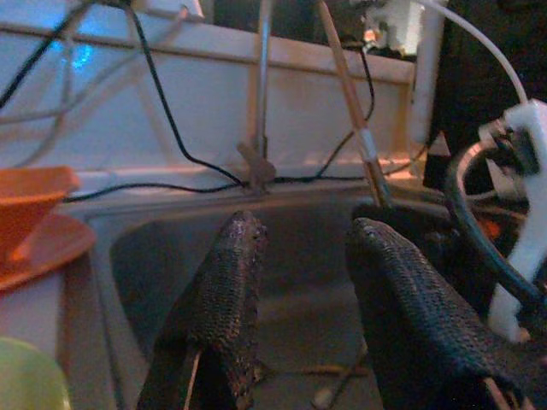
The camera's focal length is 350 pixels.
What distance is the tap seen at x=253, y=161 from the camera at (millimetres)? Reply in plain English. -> It's 481 millimetres away.
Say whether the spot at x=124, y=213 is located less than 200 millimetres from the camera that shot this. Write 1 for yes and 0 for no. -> 0
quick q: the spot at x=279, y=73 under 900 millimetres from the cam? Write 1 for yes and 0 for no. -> 1
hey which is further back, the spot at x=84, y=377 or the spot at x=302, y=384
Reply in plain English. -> The spot at x=302, y=384 is more distant.
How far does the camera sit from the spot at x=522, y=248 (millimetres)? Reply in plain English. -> It's about 128 millimetres away.
